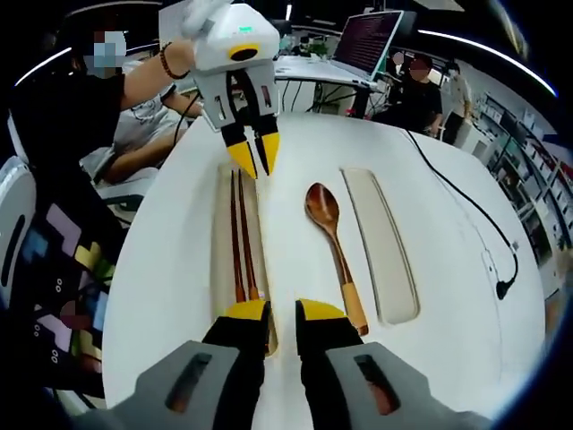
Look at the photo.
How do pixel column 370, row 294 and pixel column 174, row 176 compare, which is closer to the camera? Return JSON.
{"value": "pixel column 370, row 294"}

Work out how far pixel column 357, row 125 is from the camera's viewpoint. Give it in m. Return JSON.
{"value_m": 0.422}

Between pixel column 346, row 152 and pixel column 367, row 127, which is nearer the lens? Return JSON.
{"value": "pixel column 346, row 152"}

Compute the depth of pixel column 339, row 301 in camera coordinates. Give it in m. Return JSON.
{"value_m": 0.162}

